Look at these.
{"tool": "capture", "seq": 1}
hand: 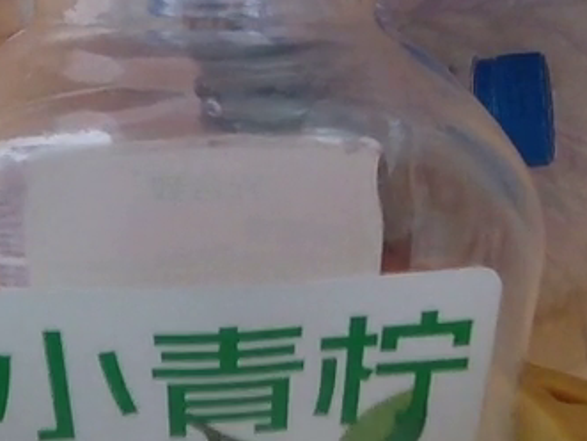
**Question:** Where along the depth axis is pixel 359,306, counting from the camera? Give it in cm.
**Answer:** 6.6

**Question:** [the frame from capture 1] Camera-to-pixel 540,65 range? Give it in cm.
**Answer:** 19.5

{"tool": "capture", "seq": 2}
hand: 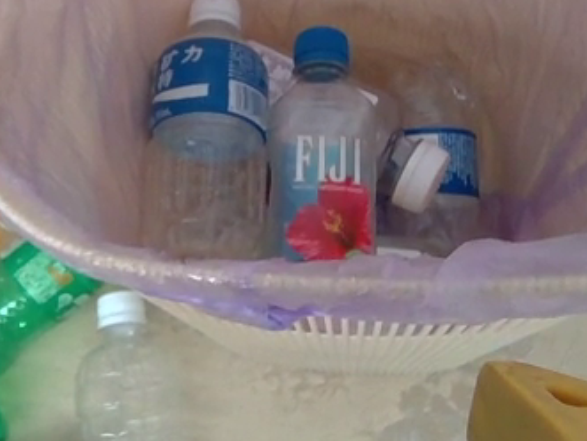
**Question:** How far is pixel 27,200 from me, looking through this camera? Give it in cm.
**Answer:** 18.7

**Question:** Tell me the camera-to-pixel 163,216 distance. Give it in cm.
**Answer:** 34.4

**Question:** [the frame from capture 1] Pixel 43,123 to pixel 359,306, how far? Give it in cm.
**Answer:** 3.3

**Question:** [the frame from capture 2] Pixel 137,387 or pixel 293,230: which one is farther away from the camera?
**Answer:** pixel 137,387

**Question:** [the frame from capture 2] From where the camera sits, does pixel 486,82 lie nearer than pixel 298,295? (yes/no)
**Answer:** no

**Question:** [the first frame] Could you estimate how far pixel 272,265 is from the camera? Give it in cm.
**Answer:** 6.2

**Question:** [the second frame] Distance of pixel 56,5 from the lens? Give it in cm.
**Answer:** 25.8

